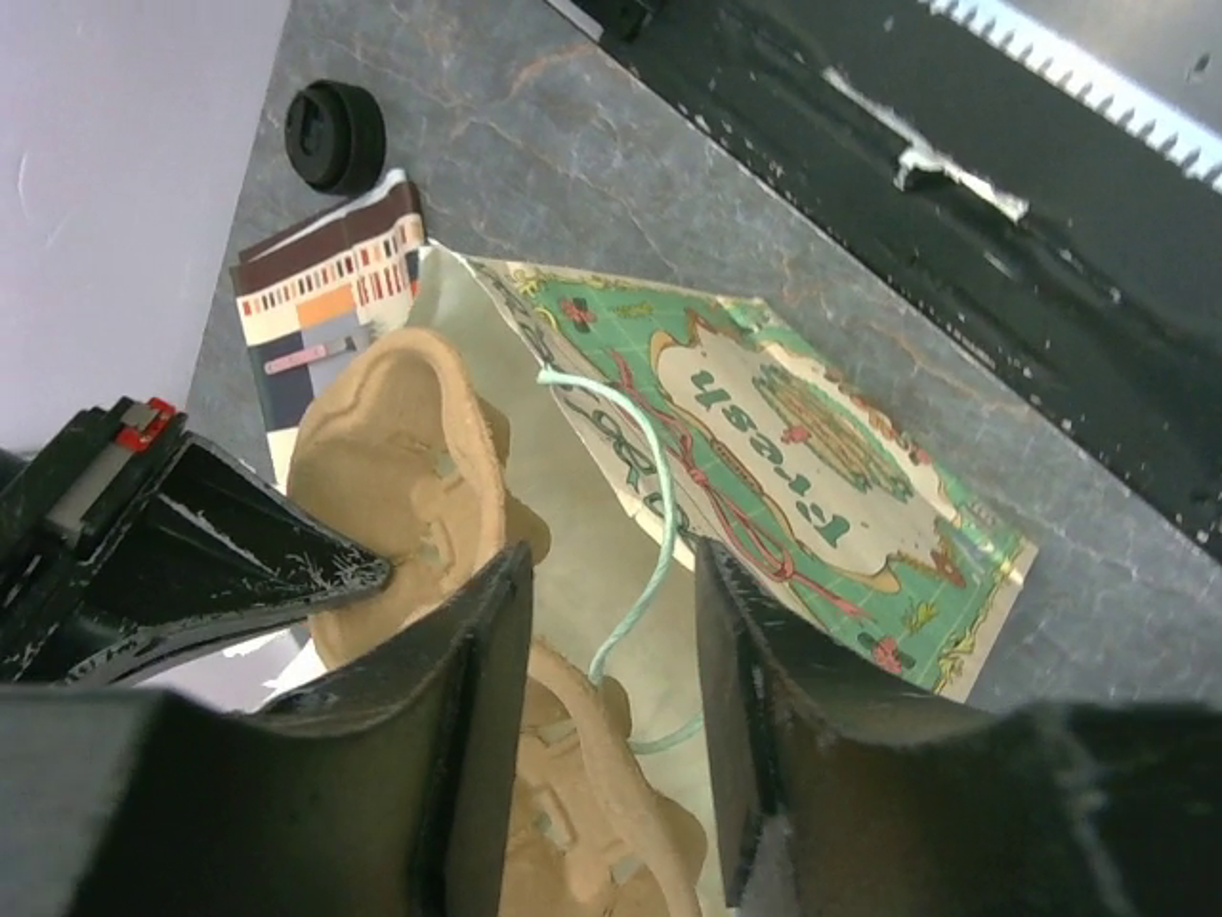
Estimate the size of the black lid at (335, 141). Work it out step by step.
Physical size ≈ 8.4 cm
Edge pixels: (335, 83), (335, 193)
Size in the image = 193 - 83 = 110 px
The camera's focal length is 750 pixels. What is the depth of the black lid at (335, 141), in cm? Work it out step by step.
Depth = focal length · physical size / size in the image = 750 · 8.4 / 110 = 57.3 cm
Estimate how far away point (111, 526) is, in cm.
20.4
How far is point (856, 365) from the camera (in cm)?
42.2
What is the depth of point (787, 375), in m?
0.364
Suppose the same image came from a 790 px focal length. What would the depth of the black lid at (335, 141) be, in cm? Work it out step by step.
Depth = focal length · physical size / size in the image = 790 · 8.4 / 110 = 60.3 cm
